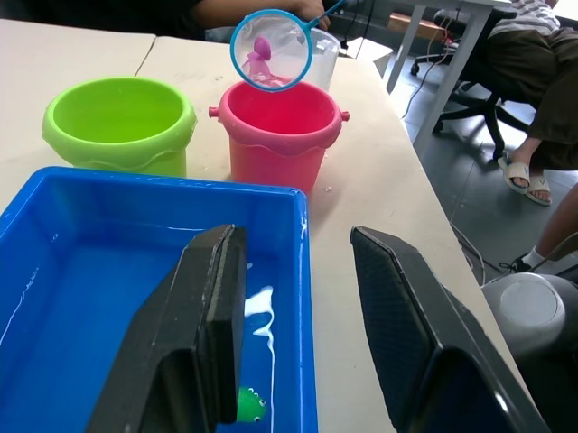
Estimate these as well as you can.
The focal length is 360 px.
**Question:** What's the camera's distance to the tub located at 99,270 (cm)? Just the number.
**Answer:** 28.2

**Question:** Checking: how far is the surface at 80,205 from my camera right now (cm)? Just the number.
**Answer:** 27.8

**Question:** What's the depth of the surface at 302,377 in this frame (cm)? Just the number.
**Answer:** 18.0

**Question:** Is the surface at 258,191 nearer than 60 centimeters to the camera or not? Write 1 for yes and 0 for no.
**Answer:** 1

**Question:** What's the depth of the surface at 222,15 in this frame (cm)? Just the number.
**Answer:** 90.7

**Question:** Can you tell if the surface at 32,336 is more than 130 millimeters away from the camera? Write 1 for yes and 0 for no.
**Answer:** 1

